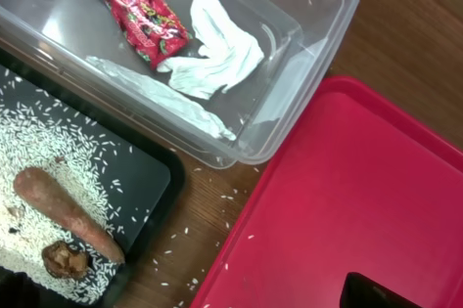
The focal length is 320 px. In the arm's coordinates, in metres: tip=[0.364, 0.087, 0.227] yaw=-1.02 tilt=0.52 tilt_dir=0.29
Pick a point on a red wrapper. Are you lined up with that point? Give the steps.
Red wrapper: at (155, 32)
Spot straight below the gripper: (155, 219)
Gap right in the picture ~ -0.005 m
Gap up in the picture ~ 0.185 m
Picture right, in the arm's axes = (cos(yaw), sin(yaw)) = (cos(-1.02), sin(-1.02)) = (0.523, -0.852)
Picture up, in the arm's axes = (-sin(yaw), cos(yaw)) = (0.852, 0.523)
Move = gap right * picture right + gap up * picture up = -0.005 * (0.523, -0.852) + 0.185 * (0.852, 0.523) = (0.155, 0.101) m
New position = tip + move = (0.364, 0.087) + (0.155, 0.101) = (0.519, 0.188) m
Length of the move = sqrt(0.155**2 + 0.101**2) = 0.185 m
Lined up (within 0.02 m)? 0.185 >= 0.02, so no
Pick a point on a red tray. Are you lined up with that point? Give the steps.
Red tray: at (375, 201)
Spot straight below the gripper: (155, 219)
Gap right in the picture ~ 0.253 m
Gap up in the picture ~ 0.021 m
Picture right, in the arm's axes = (cos(yaw), sin(yaw)) = (cos(-1.02), sin(-1.02)) = (0.523, -0.852)
Picture up, in the arm's axes = (-sin(yaw), cos(yaw)) = (0.852, 0.523)
Move = gap right * picture right + gap up * picture up = 0.253 * (0.523, -0.852) + 0.021 * (0.852, 0.523) = (0.150, -0.205) m
New position = tip + move = (0.364, 0.087) + (0.150, -0.205) = (0.514, -0.118) m
Length of the move = sqrt(0.150**2 + (-0.205)**2) = 0.254 m
Lined up (within 0.02 m)? 0.254 >= 0.02, so no
